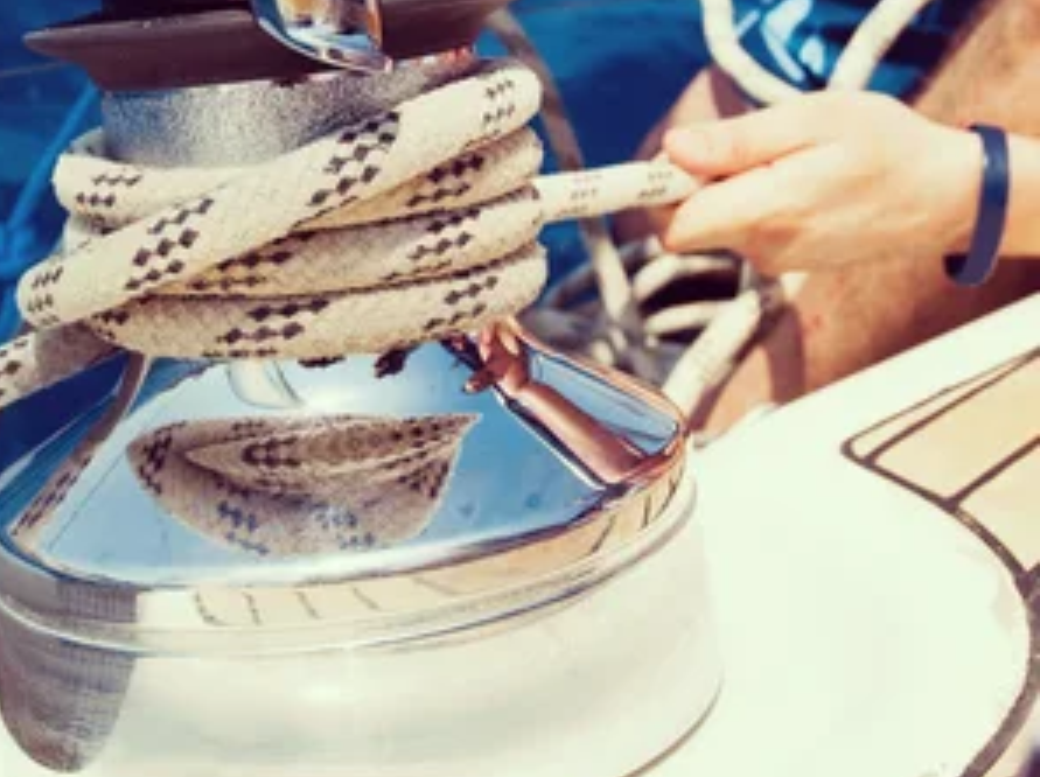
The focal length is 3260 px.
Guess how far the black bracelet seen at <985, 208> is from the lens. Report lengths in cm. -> 132 centimetres.
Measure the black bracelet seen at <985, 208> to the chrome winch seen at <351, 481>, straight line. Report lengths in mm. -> 444 millimetres.
